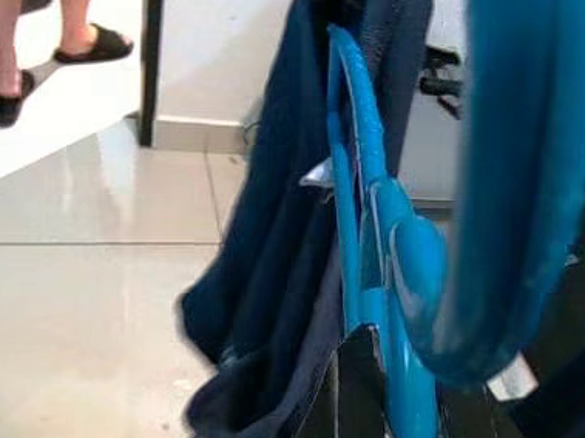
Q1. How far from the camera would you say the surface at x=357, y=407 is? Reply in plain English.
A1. Relative to the camera, the surface at x=357, y=407 sits at a depth of 7.3 centimeters.

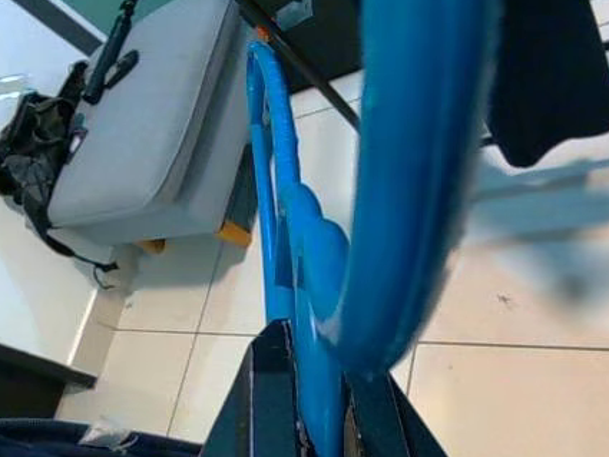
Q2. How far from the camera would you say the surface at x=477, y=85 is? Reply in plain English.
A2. Relative to the camera, the surface at x=477, y=85 sits at a depth of 4.7 centimeters.

